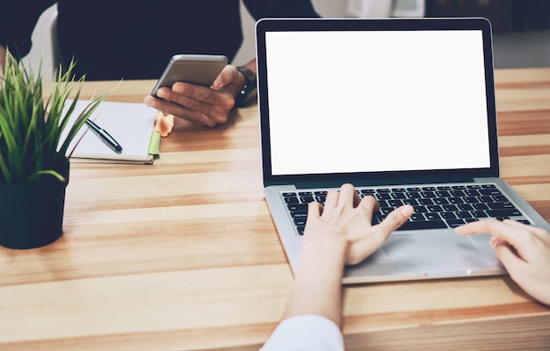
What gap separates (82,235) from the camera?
691 mm

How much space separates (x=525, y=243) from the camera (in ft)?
2.01

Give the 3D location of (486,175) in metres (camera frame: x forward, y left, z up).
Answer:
(0.84, -0.32, 0.00)

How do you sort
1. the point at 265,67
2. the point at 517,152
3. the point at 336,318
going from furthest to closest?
the point at 517,152 > the point at 265,67 > the point at 336,318

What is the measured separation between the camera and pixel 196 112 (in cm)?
102

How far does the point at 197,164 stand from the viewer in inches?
35.3

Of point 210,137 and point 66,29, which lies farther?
point 66,29

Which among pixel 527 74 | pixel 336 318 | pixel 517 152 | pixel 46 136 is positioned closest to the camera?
pixel 336 318

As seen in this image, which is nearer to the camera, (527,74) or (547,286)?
(547,286)

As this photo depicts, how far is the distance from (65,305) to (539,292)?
0.49m

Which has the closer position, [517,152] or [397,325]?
[397,325]

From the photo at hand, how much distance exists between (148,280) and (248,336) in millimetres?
140

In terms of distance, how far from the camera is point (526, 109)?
3.80 ft

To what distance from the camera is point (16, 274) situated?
611 mm

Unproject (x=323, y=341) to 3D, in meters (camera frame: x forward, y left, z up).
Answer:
(0.51, -0.04, -0.15)

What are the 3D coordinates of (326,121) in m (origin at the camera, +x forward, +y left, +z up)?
(0.81, -0.08, 0.08)

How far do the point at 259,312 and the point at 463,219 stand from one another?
0.31 metres

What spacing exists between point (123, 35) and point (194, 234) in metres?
1.01

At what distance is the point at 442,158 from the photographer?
2.72ft

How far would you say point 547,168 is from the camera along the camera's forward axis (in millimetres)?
915

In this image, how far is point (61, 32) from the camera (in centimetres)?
148

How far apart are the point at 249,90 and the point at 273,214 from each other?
51cm

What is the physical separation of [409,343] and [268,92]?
1.33ft
